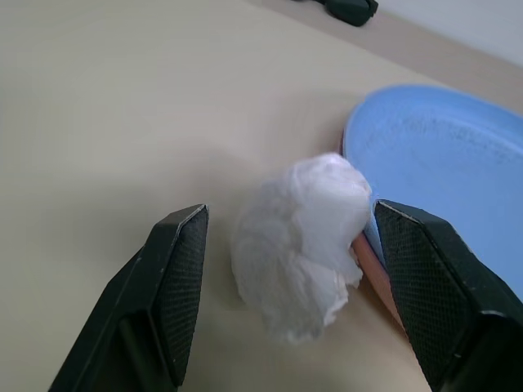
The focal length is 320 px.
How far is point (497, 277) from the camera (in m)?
0.063
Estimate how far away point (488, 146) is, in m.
0.239
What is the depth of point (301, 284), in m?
0.089
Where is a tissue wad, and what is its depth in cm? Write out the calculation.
Position in the image: (302, 237)
Endpoints: (285, 340), (309, 158)
Apparent size = sqrt((309 - 285)**2 + (340 - 158)**2) = 184 px
Actual size ~ 5.7 cm
Distance = focal length * actual size / apparent size = 320 * 5.7 / 184 = 9.9 cm
